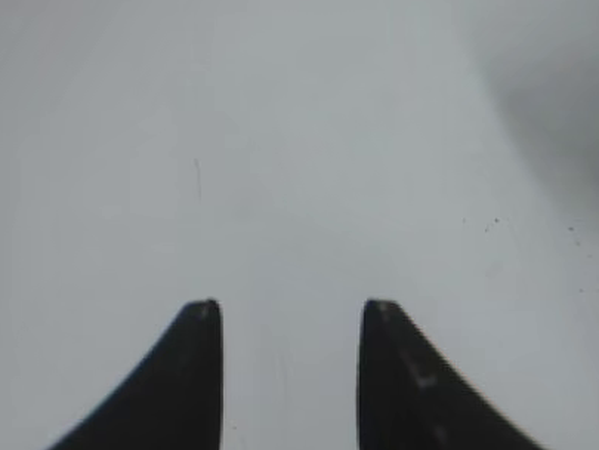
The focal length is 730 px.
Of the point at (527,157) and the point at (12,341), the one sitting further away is the point at (527,157).
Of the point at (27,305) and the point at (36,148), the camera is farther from the point at (36,148).
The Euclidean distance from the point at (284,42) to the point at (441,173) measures 6.7 in.
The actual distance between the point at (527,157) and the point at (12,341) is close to 13.0 in.
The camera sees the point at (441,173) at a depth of 18.4 in.
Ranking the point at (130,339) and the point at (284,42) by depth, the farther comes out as the point at (284,42).
